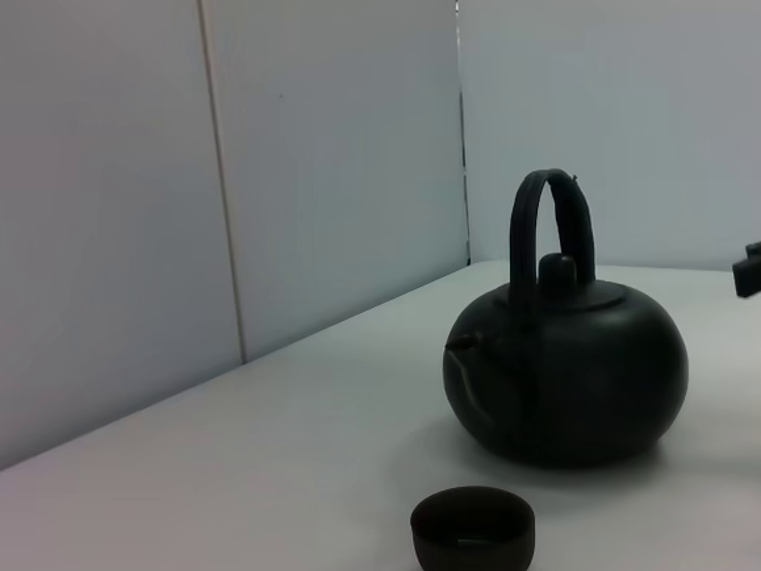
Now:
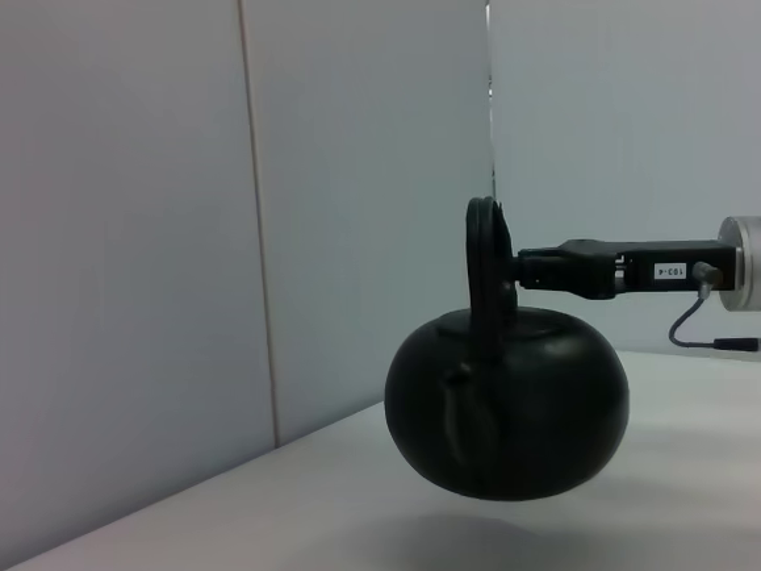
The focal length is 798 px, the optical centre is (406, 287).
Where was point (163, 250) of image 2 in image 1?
[116, 162]
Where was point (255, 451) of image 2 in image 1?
[223, 367]
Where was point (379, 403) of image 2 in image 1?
[347, 319]
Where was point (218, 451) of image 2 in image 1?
[185, 368]
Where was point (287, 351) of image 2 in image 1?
[251, 267]
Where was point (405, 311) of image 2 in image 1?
[372, 226]
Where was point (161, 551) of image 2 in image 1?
[128, 464]
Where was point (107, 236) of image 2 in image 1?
[55, 146]
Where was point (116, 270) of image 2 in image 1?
[67, 182]
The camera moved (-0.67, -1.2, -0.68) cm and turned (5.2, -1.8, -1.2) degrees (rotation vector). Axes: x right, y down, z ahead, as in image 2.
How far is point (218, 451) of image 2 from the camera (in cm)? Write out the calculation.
In image 1: (185, 368)
Lens distortion: small
With the camera's turn undone = (185, 368) rotated by (-5.2, 1.8, 1.2) degrees = (207, 437)
Shift in y = 437 − 451 = -14 px
Pixels from centre = 437 − 287 = 150 px
Depth = (focal length × move down − pixels from centre × move ahead) / shift = (798 × (-1.2) − 150 × (-0.68)) / (-14) = (-957.6 − (-102)) / (-14) = -855.6 / (-14) = 61.1 cm
